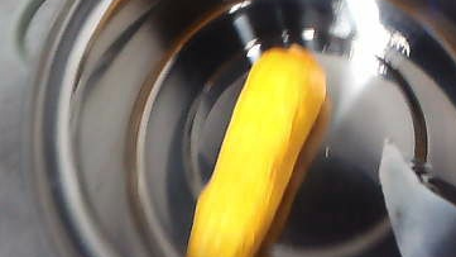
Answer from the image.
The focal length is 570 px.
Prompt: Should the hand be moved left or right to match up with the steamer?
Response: Left.

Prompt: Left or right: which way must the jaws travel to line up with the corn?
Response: Right.

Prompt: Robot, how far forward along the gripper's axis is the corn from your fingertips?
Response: Approximately 12.6 cm.

